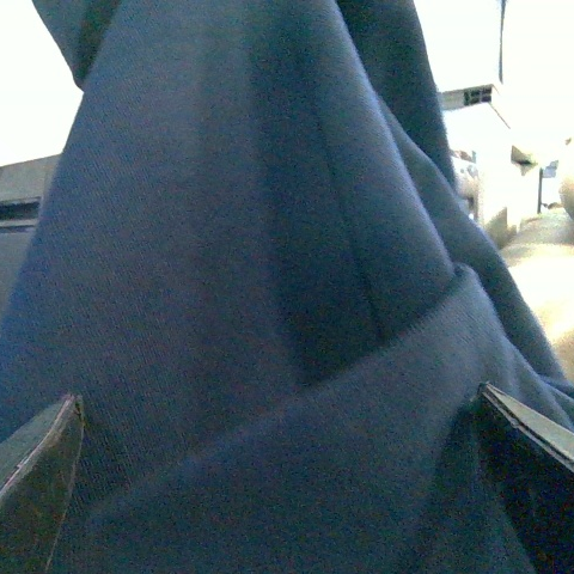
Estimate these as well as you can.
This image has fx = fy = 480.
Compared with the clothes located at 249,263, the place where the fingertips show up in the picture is lower.
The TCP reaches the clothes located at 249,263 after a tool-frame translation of 0.2cm to the left, 1.8cm up and 2.8cm forward.
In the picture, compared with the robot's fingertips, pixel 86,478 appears lower.
